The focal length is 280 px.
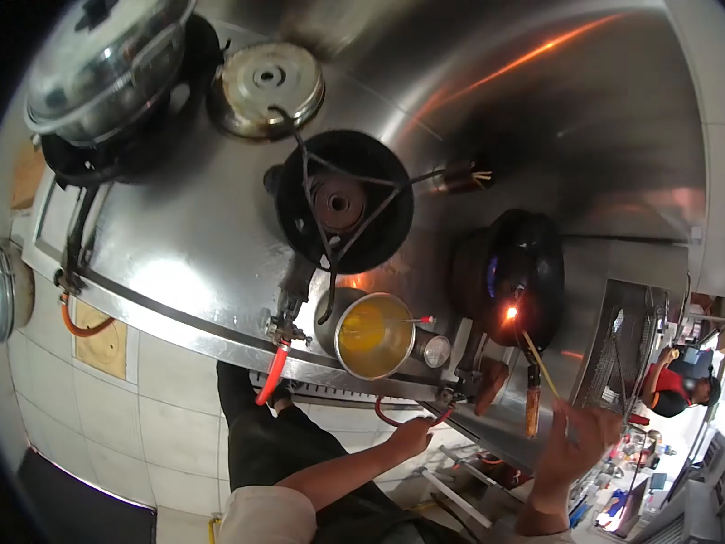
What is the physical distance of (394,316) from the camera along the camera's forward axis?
1.684 ft

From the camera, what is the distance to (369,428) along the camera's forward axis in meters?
1.16

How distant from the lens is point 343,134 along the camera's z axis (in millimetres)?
477

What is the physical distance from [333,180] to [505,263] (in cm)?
36.3

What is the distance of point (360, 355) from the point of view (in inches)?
19.74

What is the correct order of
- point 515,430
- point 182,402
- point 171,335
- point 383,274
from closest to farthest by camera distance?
point 171,335 → point 383,274 → point 515,430 → point 182,402

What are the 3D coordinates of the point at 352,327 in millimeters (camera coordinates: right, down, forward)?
(-18, 100, 501)

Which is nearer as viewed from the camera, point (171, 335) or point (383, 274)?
point (171, 335)

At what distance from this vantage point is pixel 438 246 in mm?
579

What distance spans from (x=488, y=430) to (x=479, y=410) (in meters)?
0.25

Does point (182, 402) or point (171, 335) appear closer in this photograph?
point (171, 335)

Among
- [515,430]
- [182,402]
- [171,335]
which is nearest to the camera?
[171,335]

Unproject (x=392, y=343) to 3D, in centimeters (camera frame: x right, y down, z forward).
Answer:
(5.6, 13.8, 52.2)

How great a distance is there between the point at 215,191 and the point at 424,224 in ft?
1.37

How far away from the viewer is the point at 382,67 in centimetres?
94.3

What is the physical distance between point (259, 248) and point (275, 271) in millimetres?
48

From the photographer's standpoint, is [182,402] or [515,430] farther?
[182,402]

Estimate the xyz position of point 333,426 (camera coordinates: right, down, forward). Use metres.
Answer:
(-0.151, 0.696, 1.128)

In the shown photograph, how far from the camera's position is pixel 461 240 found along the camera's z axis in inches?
22.78

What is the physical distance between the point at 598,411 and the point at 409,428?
0.36 m

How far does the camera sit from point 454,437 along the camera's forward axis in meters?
1.74

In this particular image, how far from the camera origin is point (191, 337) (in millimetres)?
389

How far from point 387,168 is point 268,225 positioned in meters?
0.22
